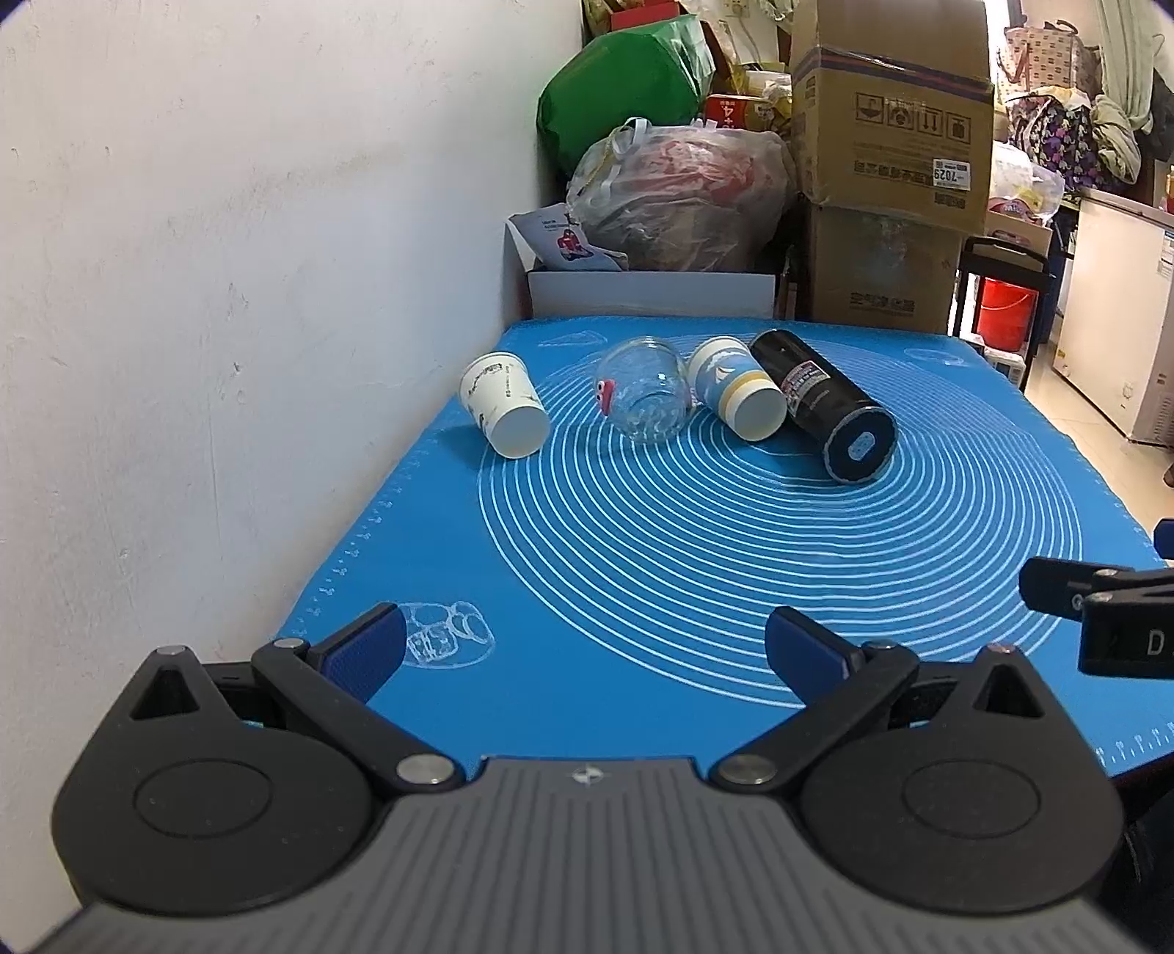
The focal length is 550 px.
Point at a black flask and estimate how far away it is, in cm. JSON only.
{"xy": [821, 406], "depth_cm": 38.5}
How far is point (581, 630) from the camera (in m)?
0.294
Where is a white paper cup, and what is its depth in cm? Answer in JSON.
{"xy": [505, 414], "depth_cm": 41.9}
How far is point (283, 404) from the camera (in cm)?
32.9
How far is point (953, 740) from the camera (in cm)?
5.7
